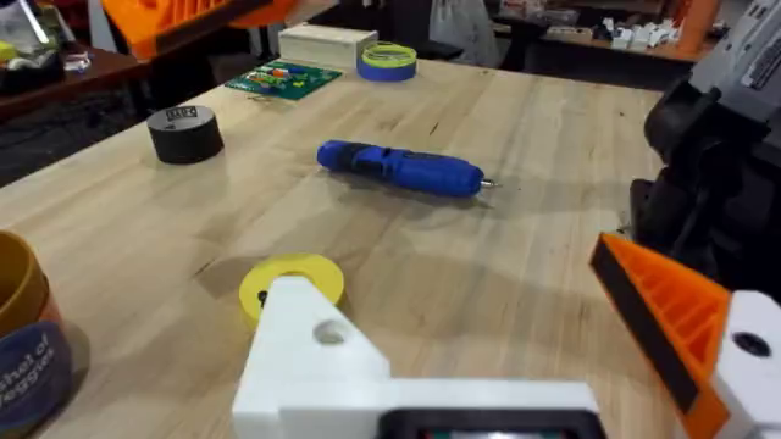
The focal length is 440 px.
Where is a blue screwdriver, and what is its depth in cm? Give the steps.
Pixel: (403, 168)
Edges: (316, 155), (493, 183)
Apparent size = √((493 - 316)² + (183 - 155)²) = 179 px
True size ≈ 22.5 cm
Depth = focal length × true size / apparent size = 440 × 22.5 / 179 = 55.3 cm
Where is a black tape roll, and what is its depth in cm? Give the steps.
Pixel: (187, 132)
Edges: (153, 142), (217, 126)
Apparent size = √((217 - 153)² + (142 - 126)²) = 66 px
True size ≈ 8.2 cm
Depth = focal length × true size / apparent size = 440 × 8.2 / 66 = 54.7 cm
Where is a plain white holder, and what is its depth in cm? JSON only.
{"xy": [311, 355], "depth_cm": 12.3}
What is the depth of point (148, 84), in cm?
213.5
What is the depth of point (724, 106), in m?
0.347
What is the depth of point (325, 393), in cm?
10.9
